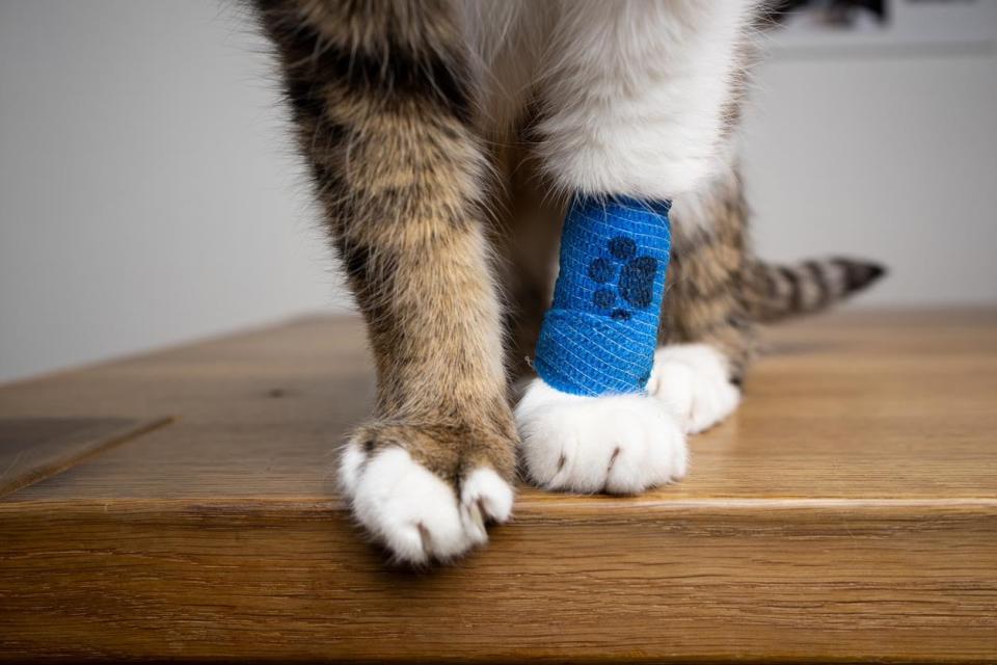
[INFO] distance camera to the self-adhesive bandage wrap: 30.4 cm
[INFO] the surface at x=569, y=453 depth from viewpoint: 27.8 cm
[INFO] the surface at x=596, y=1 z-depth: 29.3 cm
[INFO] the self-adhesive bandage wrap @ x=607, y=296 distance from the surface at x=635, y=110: 4.5 cm
